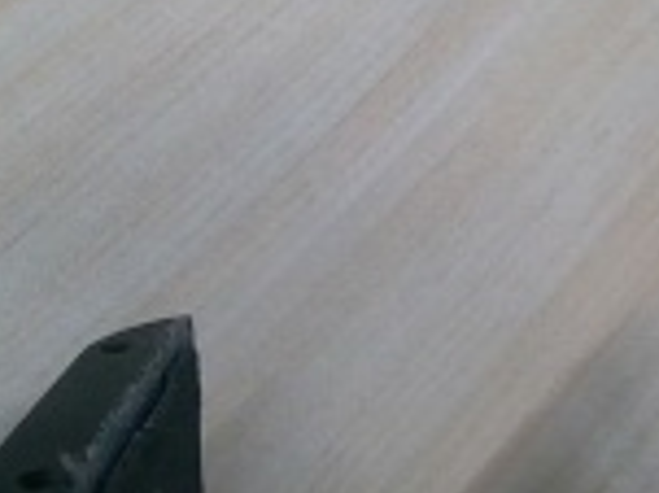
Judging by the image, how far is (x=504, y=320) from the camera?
0.413 ft

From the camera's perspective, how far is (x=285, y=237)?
0.420ft

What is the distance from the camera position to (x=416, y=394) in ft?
0.396

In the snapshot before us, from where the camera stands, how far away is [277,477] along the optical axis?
0.378ft

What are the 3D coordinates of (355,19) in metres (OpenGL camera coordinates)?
(0.004, 0.033, -0.142)

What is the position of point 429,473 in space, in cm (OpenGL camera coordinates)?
(1.3, -2.9, -11.7)

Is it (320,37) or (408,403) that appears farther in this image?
(320,37)

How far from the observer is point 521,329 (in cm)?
12.5

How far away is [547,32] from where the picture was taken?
144 mm

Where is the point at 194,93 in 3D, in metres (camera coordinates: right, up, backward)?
(-0.019, 0.021, -0.135)

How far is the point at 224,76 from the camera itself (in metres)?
0.137

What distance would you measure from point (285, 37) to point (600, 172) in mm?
49

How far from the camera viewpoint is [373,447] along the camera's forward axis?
0.118 metres

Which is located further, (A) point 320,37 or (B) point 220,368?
(A) point 320,37

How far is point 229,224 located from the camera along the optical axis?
12.8 cm

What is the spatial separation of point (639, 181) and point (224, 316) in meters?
0.063

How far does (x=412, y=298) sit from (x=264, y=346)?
0.82 inches

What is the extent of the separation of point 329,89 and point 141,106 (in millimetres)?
26

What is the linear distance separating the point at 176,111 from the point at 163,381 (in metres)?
0.058

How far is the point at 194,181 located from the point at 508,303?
0.045 meters
